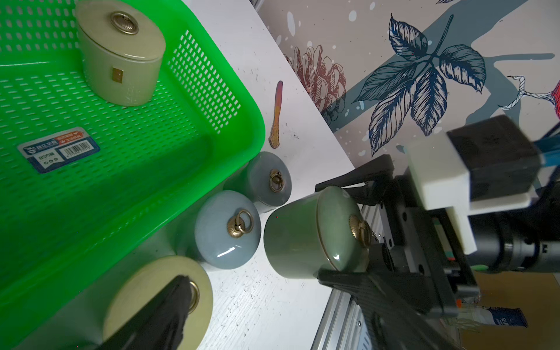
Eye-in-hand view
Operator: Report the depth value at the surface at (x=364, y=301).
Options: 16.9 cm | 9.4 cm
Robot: 9.4 cm
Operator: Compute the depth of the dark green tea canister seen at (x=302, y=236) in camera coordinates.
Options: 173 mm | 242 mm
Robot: 173 mm
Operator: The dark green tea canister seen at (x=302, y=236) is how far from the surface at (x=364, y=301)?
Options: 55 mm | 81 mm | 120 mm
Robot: 81 mm
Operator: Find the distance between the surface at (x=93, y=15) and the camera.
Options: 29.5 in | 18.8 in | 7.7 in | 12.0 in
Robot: 7.7 in
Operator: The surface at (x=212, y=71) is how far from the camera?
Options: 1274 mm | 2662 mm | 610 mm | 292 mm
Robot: 292 mm
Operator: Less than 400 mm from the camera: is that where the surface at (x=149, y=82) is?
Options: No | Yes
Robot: Yes
